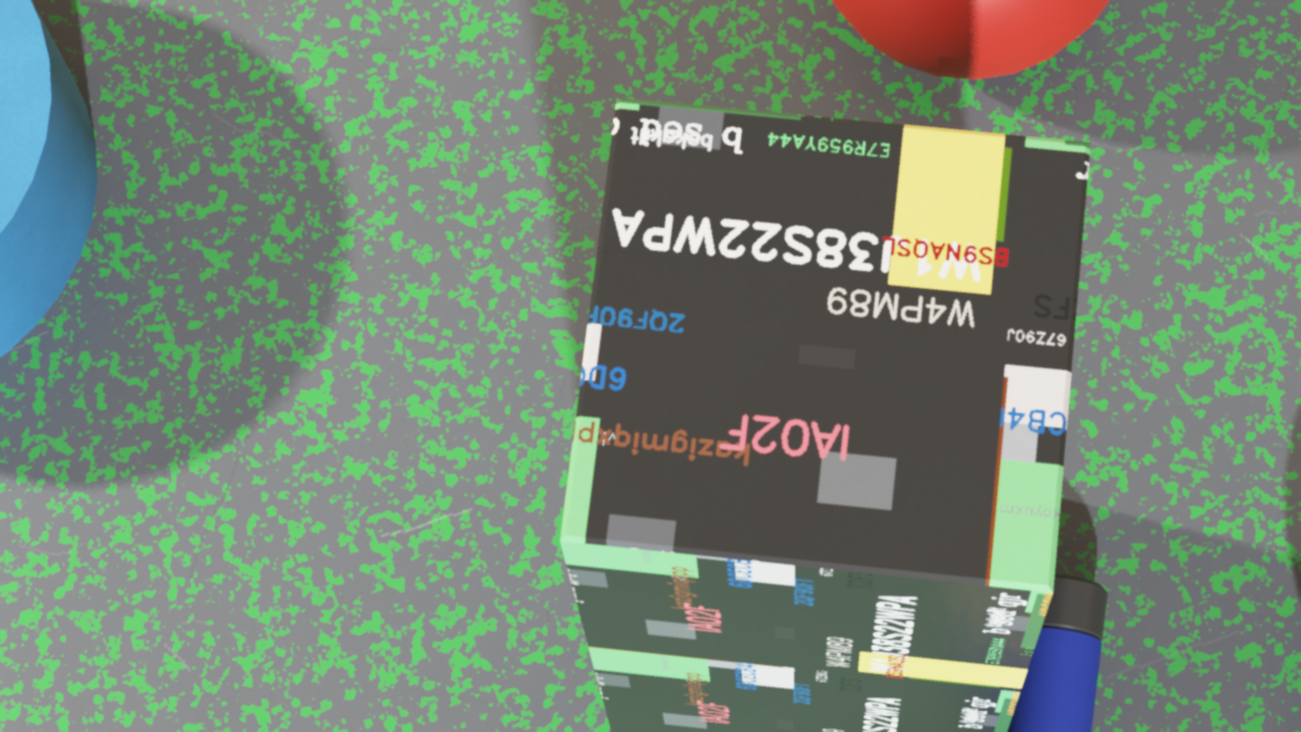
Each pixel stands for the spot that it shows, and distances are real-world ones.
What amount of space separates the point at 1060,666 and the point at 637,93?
0.16 meters

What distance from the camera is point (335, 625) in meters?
0.70

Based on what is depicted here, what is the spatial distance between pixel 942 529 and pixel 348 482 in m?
0.24

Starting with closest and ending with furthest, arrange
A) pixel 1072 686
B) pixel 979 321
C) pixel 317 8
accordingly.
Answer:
pixel 979 321 → pixel 1072 686 → pixel 317 8

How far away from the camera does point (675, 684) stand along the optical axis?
588 mm

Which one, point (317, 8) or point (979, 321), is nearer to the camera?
point (979, 321)

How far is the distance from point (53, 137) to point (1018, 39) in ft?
0.65

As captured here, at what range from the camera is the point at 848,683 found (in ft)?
1.87

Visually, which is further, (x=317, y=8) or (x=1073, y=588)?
(x=317, y=8)

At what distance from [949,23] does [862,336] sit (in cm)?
19.6

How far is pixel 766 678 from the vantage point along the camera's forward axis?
57.4cm

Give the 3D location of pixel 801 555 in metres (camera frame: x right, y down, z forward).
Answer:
(0.022, 0.028, 0.493)

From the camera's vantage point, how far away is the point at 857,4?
2.281ft

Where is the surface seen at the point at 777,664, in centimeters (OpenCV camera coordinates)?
(2.1, 5.0, 56.2)

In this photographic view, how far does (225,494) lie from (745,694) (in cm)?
16.3

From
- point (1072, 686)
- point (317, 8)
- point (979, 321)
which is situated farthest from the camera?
point (317, 8)

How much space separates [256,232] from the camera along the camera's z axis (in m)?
0.73

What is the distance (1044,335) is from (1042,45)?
0.668ft

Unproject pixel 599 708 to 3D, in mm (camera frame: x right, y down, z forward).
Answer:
(-10, 70, 693)

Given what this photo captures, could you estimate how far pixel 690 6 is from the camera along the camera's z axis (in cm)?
73.7

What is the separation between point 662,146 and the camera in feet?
1.68

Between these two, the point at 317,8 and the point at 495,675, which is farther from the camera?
the point at 317,8

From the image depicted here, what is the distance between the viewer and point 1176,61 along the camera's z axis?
28.71 inches
